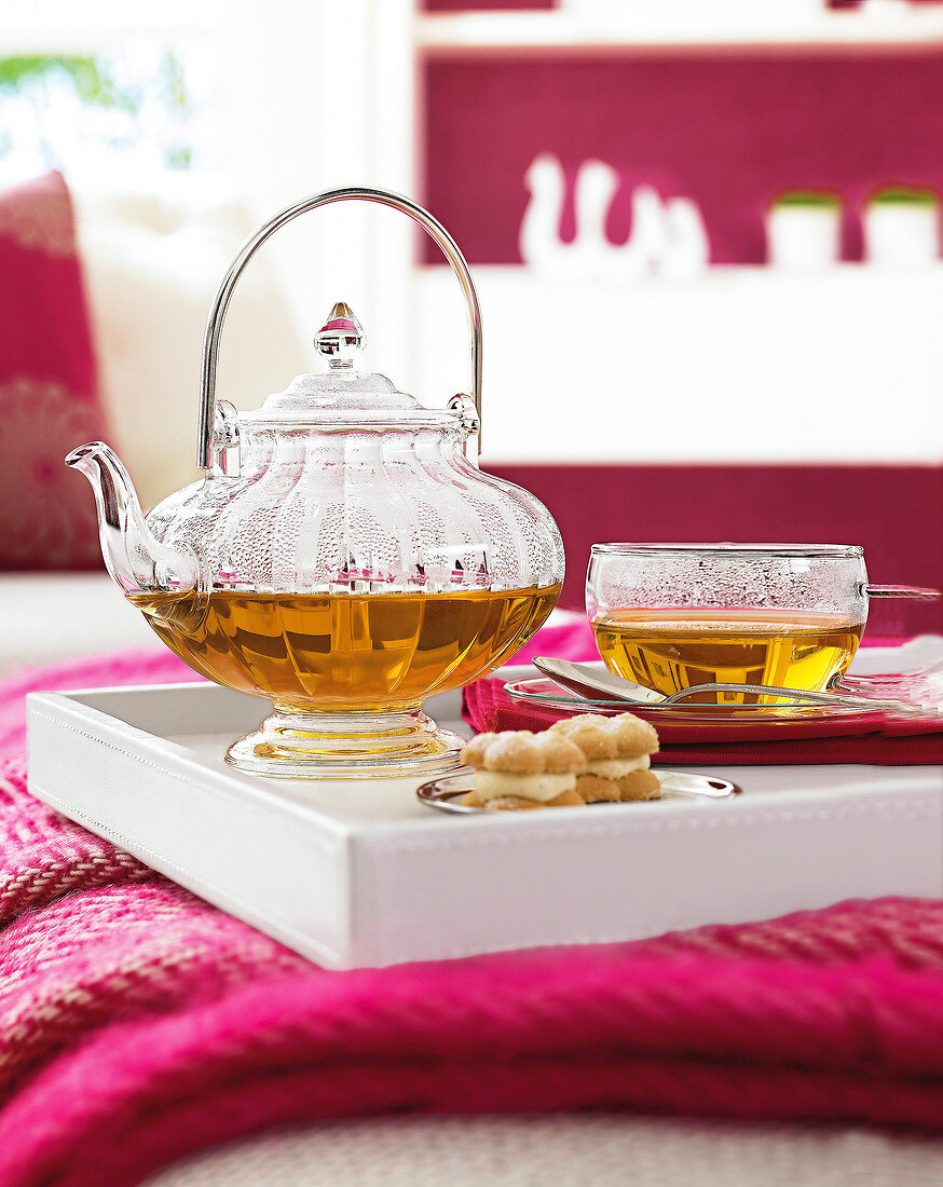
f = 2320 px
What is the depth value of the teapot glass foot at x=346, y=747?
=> 84.2 centimeters
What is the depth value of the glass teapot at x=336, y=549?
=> 82.1 centimeters
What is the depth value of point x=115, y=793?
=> 84.0 centimeters
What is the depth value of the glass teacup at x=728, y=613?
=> 90.4 centimeters
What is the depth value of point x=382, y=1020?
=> 64.7 centimeters
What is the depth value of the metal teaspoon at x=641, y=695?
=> 89.4 centimeters
